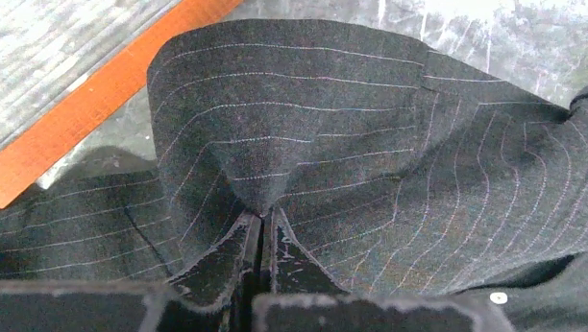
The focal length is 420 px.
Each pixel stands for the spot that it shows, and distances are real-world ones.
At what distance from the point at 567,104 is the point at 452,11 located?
166mm

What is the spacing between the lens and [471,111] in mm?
191

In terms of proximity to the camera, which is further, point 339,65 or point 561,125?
point 561,125

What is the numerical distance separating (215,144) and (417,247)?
9.1 centimetres

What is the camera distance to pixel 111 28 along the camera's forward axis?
21.8 cm

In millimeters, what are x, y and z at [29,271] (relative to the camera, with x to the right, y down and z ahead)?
(-124, 49, 190)

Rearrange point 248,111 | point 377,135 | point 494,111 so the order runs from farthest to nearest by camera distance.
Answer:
1. point 494,111
2. point 377,135
3. point 248,111

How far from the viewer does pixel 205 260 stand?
0.305 ft

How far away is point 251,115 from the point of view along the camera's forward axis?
0.458 ft

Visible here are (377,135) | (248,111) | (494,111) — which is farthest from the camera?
(494,111)

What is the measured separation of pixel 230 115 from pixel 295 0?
154mm

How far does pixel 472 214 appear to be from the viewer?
171mm

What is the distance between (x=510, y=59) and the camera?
352 mm

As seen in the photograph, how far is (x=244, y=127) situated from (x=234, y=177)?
1.7 centimetres

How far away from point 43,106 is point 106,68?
0.041 meters

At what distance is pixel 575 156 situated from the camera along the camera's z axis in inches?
7.60

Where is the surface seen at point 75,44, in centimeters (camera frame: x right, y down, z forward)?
(-11.4, -6.3, 21.2)

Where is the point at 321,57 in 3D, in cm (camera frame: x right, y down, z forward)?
(1.0, -4.0, 15.2)

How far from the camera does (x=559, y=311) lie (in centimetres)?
28.1

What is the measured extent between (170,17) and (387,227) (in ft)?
0.495

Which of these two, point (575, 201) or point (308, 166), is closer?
point (308, 166)

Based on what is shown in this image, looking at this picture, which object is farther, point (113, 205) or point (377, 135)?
point (113, 205)

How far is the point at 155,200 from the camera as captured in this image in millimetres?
224
